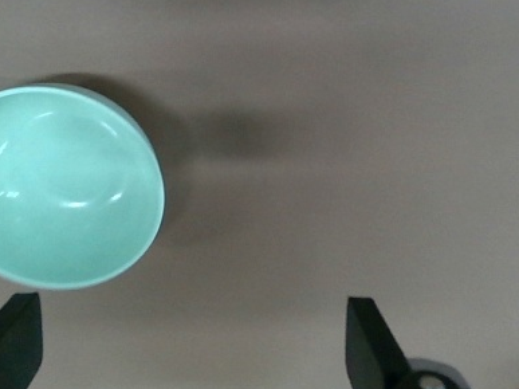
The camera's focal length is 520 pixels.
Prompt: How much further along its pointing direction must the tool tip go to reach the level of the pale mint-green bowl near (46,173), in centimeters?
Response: 18.9 cm

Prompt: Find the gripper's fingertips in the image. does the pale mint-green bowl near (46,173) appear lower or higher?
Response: Higher

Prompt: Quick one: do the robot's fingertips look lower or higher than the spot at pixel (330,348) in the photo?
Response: Higher

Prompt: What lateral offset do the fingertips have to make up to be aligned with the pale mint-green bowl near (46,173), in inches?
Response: Left 4.5 in

